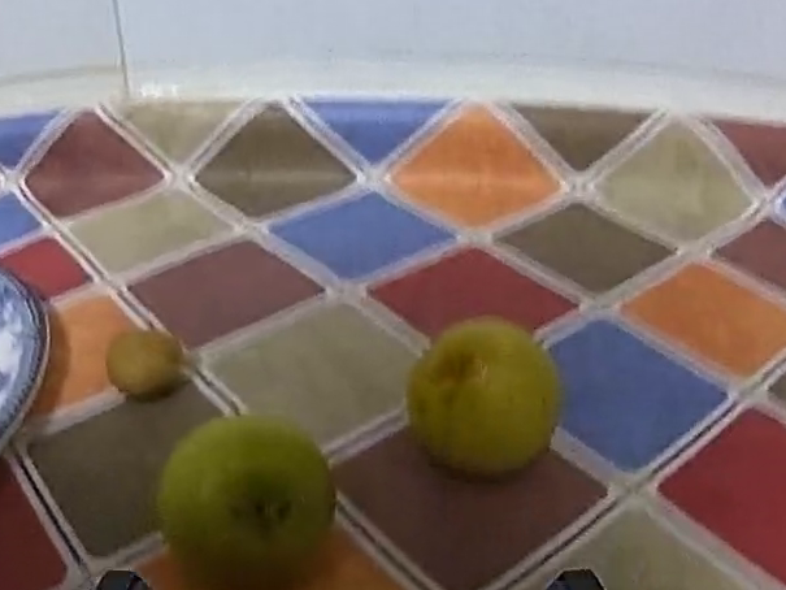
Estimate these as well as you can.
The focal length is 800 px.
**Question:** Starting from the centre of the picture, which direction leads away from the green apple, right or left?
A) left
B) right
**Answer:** B

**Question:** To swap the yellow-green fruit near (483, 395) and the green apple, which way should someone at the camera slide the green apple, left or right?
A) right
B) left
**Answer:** A

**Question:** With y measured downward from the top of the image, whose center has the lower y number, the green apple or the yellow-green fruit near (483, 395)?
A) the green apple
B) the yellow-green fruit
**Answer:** B

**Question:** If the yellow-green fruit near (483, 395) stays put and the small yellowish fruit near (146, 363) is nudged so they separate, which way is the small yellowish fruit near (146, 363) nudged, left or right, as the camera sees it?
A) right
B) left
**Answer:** B

